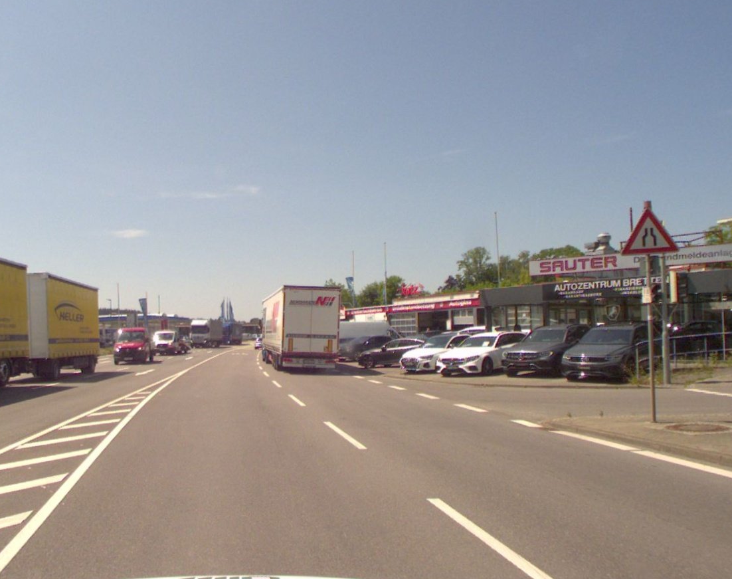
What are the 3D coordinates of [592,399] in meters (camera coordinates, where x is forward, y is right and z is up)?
(16.27, 4.93, -2.56)

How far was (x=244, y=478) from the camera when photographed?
23.2 feet

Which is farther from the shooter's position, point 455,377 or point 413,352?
point 413,352

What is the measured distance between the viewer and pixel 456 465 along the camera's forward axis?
26.8ft

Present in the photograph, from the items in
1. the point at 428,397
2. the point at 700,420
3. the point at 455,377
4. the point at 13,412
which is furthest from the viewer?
the point at 455,377

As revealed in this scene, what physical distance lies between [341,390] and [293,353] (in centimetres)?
868

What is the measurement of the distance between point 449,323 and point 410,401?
53361 millimetres

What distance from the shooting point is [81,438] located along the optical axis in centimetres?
926

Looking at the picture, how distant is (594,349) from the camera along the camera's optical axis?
21483 mm

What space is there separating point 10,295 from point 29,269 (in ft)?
6.54

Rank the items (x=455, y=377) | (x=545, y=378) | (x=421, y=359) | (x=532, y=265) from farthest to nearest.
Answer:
(x=532, y=265)
(x=421, y=359)
(x=455, y=377)
(x=545, y=378)

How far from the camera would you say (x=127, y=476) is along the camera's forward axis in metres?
6.87

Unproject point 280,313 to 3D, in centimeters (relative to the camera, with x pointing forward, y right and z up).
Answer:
(2935, -408, -109)

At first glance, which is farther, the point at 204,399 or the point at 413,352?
the point at 413,352

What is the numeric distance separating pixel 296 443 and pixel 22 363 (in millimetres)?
14535

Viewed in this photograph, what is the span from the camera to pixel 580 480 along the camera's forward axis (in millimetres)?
7467

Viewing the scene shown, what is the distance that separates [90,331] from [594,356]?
65.4 feet

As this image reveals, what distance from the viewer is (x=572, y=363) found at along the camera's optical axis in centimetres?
2163

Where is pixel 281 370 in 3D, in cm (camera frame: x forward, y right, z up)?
(3075, -423, -385)

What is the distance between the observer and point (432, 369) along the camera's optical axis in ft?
92.2

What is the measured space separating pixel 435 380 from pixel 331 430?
13.5 m

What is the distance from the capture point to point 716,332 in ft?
73.6

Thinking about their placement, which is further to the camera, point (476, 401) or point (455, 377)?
point (455, 377)
